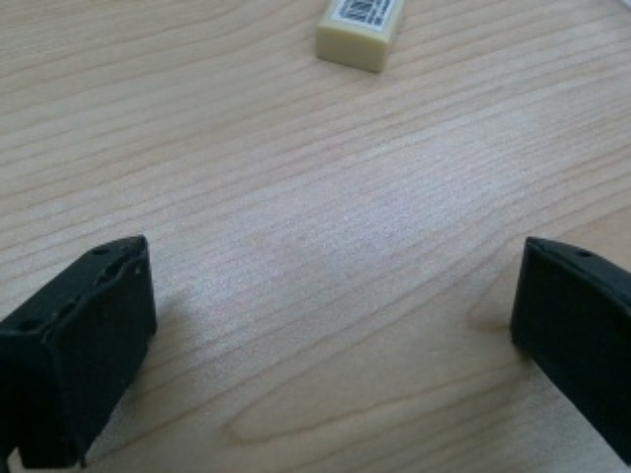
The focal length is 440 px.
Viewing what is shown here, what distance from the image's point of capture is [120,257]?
0.252 ft

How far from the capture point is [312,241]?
11.3 cm

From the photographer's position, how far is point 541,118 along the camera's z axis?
137mm

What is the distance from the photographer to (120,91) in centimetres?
13.3

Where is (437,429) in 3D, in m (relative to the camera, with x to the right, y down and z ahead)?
(0.026, 0.041, 0.094)

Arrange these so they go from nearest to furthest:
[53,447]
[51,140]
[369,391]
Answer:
1. [53,447]
2. [369,391]
3. [51,140]

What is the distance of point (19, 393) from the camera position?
5.9cm

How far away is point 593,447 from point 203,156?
0.116 m

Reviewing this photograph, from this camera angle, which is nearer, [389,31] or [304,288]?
[304,288]

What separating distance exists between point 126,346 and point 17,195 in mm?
68

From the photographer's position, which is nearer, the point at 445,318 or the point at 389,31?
the point at 445,318

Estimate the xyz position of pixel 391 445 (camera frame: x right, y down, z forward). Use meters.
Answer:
(0.016, 0.044, 0.092)

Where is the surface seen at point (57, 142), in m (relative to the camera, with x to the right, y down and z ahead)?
(-0.075, -0.027, 0.123)

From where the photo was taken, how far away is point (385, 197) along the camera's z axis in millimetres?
120

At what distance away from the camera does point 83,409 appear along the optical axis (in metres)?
0.064

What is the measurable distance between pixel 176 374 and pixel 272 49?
0.106 m

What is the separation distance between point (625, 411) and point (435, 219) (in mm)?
61

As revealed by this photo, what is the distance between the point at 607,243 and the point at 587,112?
0.151ft

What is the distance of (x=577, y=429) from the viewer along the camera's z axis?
9.6cm

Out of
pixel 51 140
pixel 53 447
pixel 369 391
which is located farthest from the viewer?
pixel 51 140

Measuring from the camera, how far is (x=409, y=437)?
0.305 feet

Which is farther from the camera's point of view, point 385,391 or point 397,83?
point 397,83

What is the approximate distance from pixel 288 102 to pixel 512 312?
8.6 centimetres
